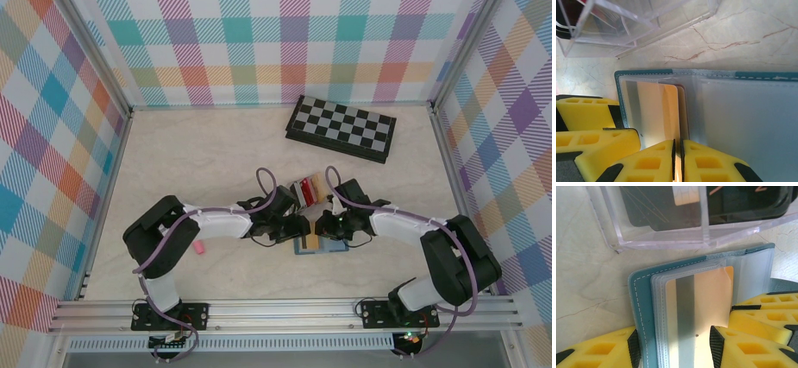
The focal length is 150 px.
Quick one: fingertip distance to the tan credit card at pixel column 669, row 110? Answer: Roughly 2.4 centimeters
